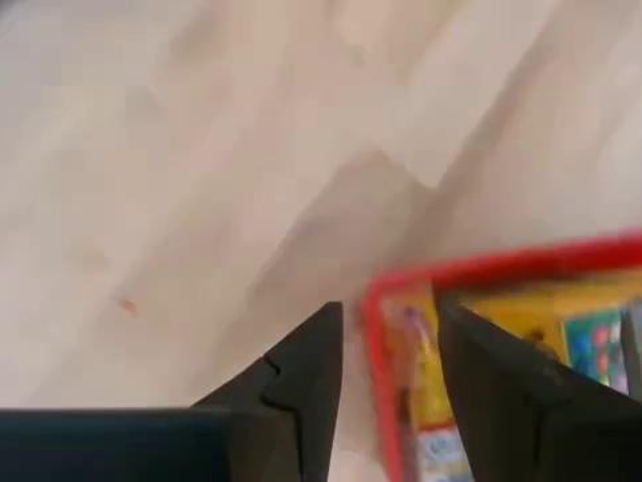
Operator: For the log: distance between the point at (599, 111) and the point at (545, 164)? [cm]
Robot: Roughly 5.2 cm in a straight line.
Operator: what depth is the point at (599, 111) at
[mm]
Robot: It's 243 mm away.
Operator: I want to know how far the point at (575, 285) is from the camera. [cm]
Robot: Depth: 16.2 cm.
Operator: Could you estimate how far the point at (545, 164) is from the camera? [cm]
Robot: About 23.3 cm.
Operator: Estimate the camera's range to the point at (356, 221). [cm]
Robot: About 21.0 cm.
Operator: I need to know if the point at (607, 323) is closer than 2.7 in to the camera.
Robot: no
